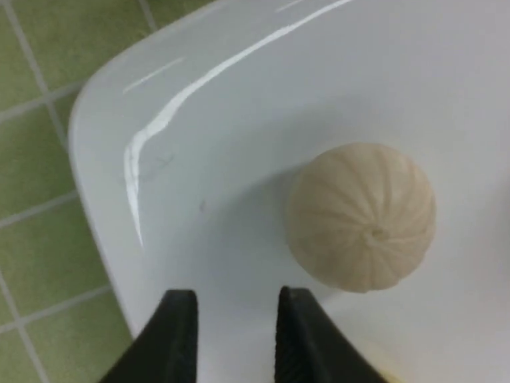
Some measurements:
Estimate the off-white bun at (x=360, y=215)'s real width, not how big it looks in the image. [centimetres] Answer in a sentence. The off-white bun at (x=360, y=215) is roughly 5.1 centimetres across.
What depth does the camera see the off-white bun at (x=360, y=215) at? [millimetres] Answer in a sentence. In this image, the depth of the off-white bun at (x=360, y=215) is roughly 202 millimetres.
